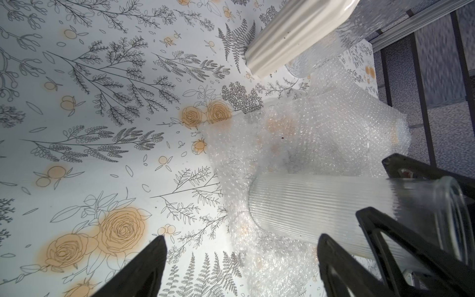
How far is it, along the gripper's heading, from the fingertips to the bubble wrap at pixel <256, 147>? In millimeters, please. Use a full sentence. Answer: The forward offset of the bubble wrap at pixel <256, 147> from the gripper's fingertips along the approach axis is 186 millimetres.
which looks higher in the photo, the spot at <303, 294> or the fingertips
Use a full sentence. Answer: The fingertips are higher in the photo.
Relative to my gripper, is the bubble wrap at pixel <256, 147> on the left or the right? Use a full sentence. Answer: Relative to my fingers, the bubble wrap at pixel <256, 147> is on my right.
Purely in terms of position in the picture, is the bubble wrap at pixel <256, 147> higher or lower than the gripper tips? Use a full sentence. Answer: In the picture, the bubble wrap at pixel <256, 147> appears higher than the gripper tips.
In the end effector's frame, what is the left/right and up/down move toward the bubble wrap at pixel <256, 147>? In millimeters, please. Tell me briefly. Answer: Move 28 millimetres right and 38 millimetres down.
